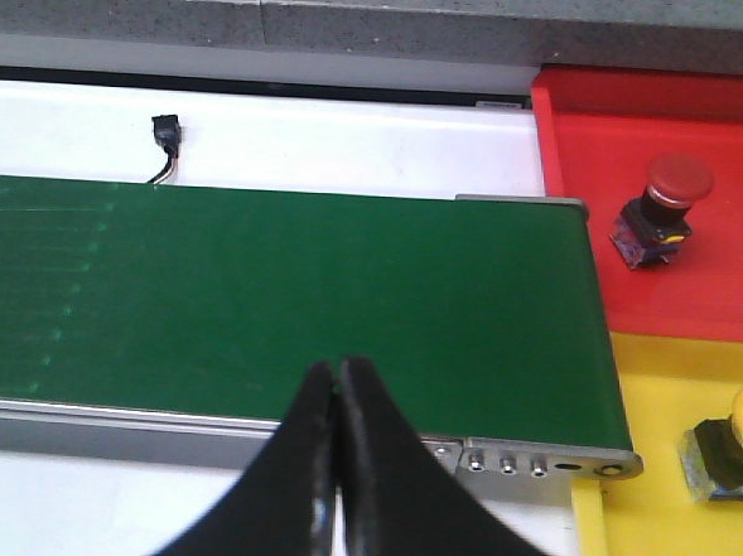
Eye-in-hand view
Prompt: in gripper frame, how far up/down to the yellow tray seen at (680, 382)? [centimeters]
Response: 14.0 cm down.

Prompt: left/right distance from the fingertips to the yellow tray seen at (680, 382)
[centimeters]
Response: 20.0 cm right.

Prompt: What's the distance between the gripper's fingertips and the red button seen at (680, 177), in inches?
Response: 13.2 in.

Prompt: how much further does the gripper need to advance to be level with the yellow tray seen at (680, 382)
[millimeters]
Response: 223 mm.

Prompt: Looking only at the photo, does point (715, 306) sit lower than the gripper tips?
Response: No.

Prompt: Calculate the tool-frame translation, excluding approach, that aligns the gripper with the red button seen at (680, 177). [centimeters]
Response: 20.1 cm right and 2.6 cm down.

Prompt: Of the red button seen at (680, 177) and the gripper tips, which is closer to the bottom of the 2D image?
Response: The gripper tips.

